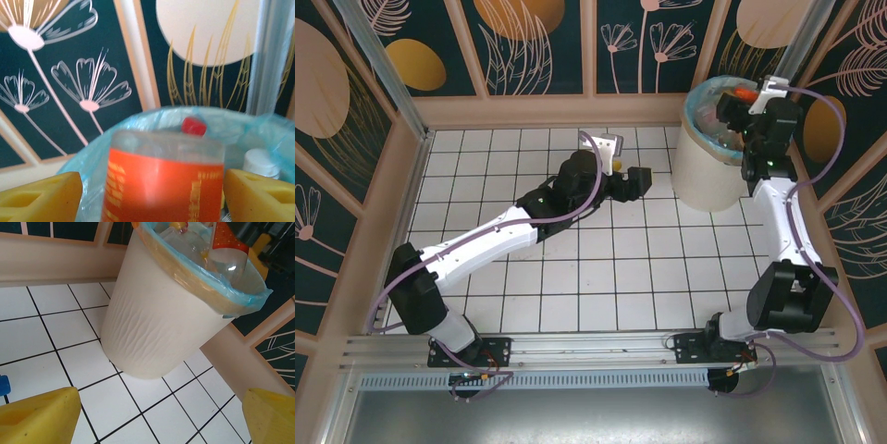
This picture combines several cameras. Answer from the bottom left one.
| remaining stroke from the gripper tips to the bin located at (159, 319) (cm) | 22.2 |
